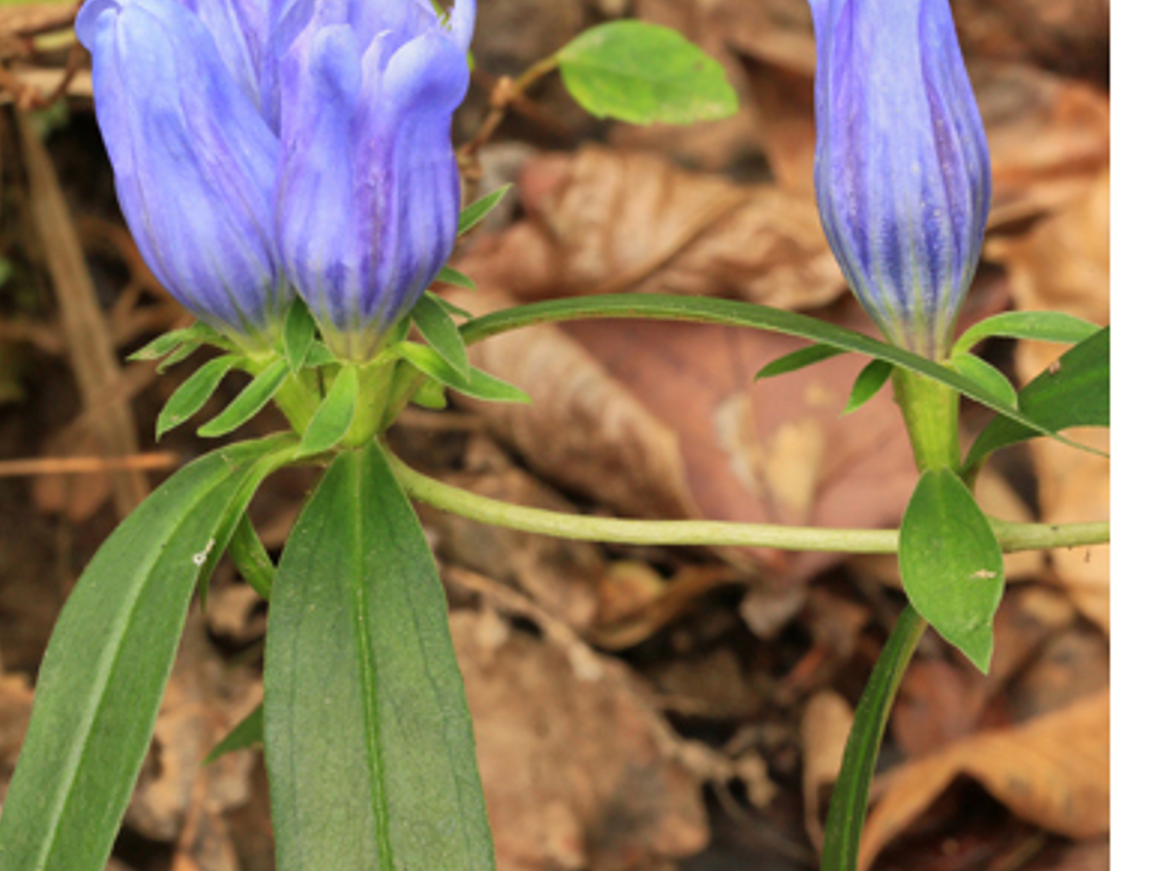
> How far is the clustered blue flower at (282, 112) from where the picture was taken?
The clustered blue flower at (282, 112) appears at a camera distance of 8.4 inches.
